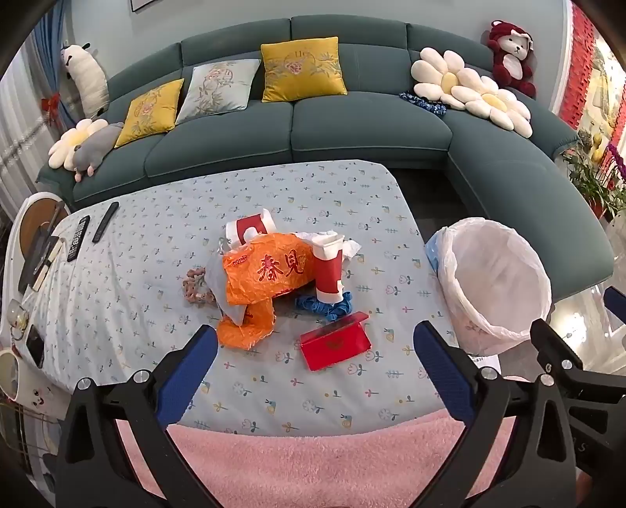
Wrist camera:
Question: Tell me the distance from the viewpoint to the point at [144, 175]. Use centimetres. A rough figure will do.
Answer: 88 cm

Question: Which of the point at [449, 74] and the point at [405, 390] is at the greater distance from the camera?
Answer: the point at [449, 74]

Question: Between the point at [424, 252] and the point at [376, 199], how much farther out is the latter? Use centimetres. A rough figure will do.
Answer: 9 cm

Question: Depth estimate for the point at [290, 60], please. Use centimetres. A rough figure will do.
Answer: 93 cm

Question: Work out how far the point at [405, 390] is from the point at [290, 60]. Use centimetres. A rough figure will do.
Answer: 136 cm

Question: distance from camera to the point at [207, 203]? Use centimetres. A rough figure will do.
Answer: 51 cm

